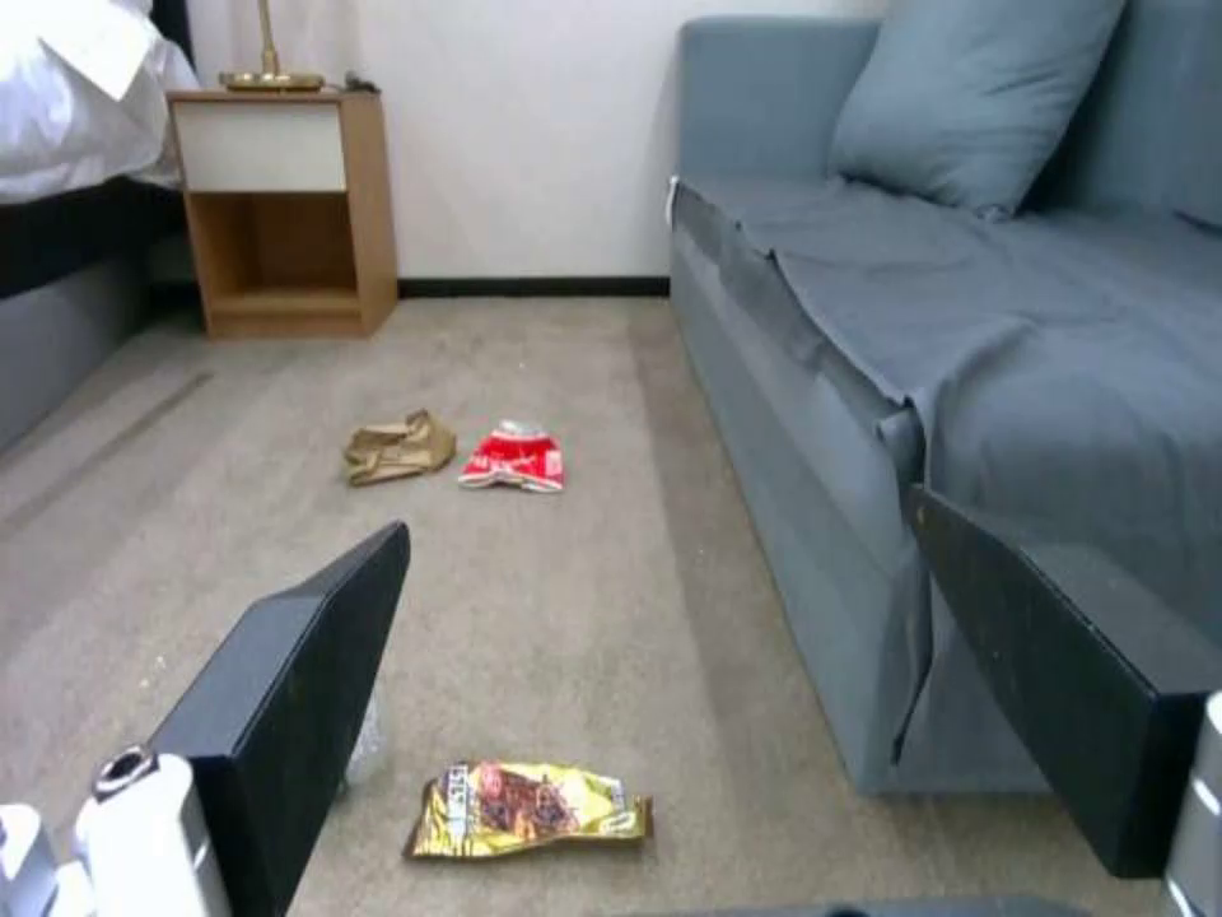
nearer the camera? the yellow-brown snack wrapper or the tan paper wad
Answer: the yellow-brown snack wrapper
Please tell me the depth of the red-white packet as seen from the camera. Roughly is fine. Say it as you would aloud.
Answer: one hundred four centimetres
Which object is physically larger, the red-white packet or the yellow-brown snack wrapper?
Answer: the yellow-brown snack wrapper
